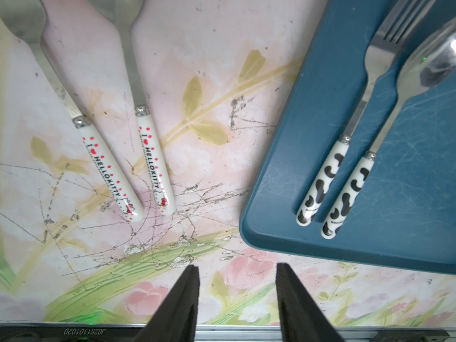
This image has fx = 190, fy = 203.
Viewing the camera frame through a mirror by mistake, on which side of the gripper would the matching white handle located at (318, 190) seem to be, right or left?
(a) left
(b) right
a
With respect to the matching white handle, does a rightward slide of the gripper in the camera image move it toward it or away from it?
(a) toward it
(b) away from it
a
